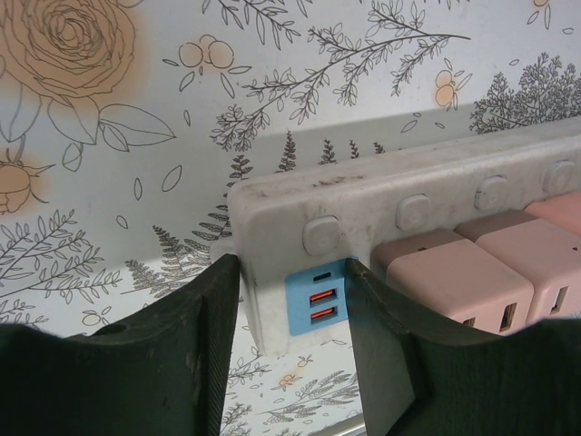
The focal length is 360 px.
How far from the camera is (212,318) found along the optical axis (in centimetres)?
10.1

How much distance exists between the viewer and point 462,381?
0.160ft

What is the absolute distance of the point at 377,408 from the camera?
0.284 ft

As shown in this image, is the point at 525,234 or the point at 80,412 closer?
the point at 80,412

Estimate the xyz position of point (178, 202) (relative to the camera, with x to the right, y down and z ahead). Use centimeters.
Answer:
(-4.5, -0.7, 14.6)

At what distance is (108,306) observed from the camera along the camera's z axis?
0.155 meters

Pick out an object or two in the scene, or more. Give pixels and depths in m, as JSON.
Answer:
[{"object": "blue usb panel", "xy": [315, 304], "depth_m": 0.151}]

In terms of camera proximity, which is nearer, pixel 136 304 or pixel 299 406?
pixel 136 304

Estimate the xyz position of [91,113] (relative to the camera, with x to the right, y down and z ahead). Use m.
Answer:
(-0.068, -0.037, 0.122)

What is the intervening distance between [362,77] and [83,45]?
0.104 metres

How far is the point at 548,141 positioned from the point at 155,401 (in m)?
0.189

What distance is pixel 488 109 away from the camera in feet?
0.587

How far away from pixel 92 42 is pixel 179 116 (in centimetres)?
3.5

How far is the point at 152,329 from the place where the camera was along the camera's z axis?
74 millimetres

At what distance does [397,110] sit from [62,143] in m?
0.136

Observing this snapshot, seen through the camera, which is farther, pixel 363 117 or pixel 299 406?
pixel 299 406

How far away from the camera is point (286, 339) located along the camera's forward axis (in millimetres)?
154

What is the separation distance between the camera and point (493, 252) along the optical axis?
141 mm
